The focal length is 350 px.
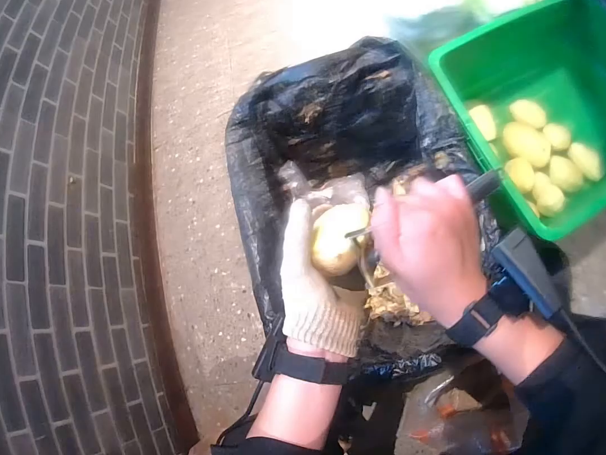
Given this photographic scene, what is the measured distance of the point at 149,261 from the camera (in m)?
1.005

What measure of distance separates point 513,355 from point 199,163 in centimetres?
99.9

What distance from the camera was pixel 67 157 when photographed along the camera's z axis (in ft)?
2.450

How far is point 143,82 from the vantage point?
3.742ft

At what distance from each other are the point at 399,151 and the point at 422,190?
51.1cm

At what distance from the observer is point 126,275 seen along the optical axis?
85.9cm

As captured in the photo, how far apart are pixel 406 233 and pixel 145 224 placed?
94.5 cm

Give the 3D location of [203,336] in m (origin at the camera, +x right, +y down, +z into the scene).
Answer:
(-0.287, 0.305, 0.920)

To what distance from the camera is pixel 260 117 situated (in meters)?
0.618

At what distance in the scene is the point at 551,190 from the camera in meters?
0.596

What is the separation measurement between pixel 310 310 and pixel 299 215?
0.078 m

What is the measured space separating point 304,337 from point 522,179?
615 mm

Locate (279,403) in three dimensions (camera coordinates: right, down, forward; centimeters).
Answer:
(-2.3, 15.1, 27.2)

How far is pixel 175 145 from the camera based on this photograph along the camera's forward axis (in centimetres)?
108.7

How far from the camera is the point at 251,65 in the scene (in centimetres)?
104.0

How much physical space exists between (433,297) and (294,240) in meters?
0.120

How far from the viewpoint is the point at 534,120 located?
25.07 inches

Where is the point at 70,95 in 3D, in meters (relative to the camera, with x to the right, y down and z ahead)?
(-0.686, -0.385, 0.790)
